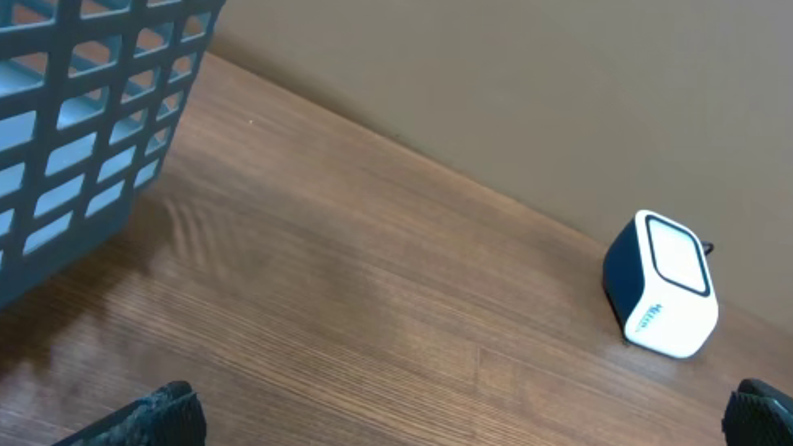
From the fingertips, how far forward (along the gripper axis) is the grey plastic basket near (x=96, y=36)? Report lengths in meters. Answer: That'd be 0.124 m.
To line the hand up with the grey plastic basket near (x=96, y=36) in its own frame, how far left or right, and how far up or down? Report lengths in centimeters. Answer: It's 13.1 cm left and 5.0 cm up.
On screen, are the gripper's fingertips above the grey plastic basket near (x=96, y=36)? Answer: No.
